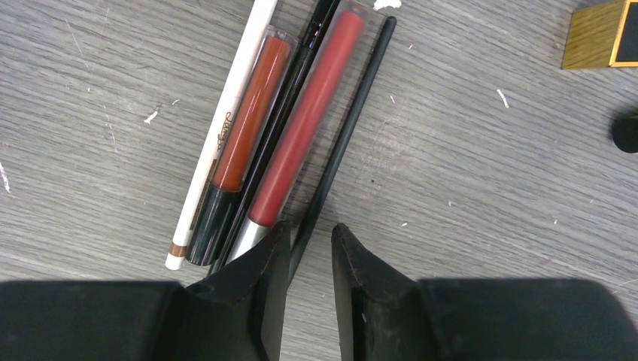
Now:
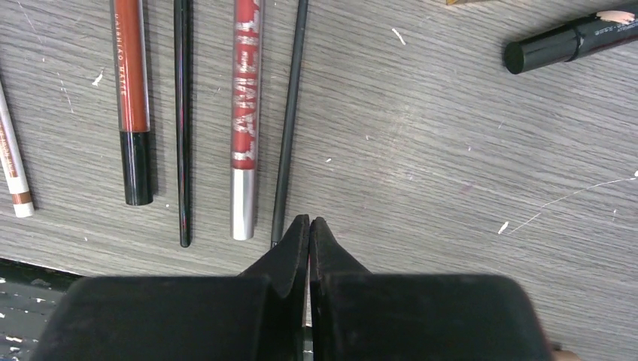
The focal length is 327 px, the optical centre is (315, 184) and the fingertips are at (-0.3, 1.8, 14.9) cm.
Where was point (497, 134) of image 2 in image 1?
[587, 209]
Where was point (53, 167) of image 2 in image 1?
[85, 211]
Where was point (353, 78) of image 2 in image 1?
[446, 139]
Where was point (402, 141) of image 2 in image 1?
[486, 209]
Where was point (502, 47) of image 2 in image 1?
[612, 118]
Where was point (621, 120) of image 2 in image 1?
out of view
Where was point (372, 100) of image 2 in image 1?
[462, 164]
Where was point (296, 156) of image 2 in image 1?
[370, 218]
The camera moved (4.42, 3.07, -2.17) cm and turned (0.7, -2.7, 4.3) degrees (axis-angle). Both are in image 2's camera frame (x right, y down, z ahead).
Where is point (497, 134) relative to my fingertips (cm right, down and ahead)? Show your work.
In image 1: (587, 209)
Lens distortion: small
Without the rotation = (587, 209) rotated by (-0.7, 2.7, -4.3) degrees = (616, 192)
Disparity in x = 616 - 497 = 119 px
Pixels from centre = 616 - 315 = 301 px
Depth = (focal length × move right - pixels from centre × move ahead) / disparity = (327 × 4.42 - 301 × (-2.17)) / 119 = (1445.34 - (-653.17)) / 119 = 2098.51 / 119 = 17.6 cm
Right of the camera = (x - centre x) × depth / focal length = (497 - 315) × 17.6 / 327 = 9.8 cm
Down from the camera = (y - centre y) × depth / focal length = (134 - 184) × 17.6 / 327 = -2.7 cm
From the fingertips = (right, down, depth) - fingertips = (9.8, -2.7, 17.6) - (-0.3, 1.8, 14.9) = (10.1, -4.5, 2.7) cm
If I closed now, would that point be between the fingertips? no
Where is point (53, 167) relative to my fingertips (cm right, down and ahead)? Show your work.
In image 1: (85, 211)
Lens distortion: small
Without the rotation = (85, 211) rotated by (-0.7, 2.7, -4.3) degrees = (110, 230)
Disparity in y = 230 - 167 = 63 px
Pixels from centre = 230 - 184 = 46 px
Depth = (focal length × move down - pixels from centre × move ahead) / disparity = (327 × 3.07 - 46 × (-2.17)) / 63 = (1003.89 - (-99.82)) / 63 = 1103.71 / 63 = 17.5 cm
Right of the camera ≈ -14.3 cm
Down from the camera ≈ -0.9 cm
From the fingertips = (right, down, depth) - fingertips = (-14.3, -0.9, 17.5) - (-0.3, 1.8, 14.9) = (-14.0, -2.7, 2.6) cm
If I closed now, would that point be between the fingertips? no
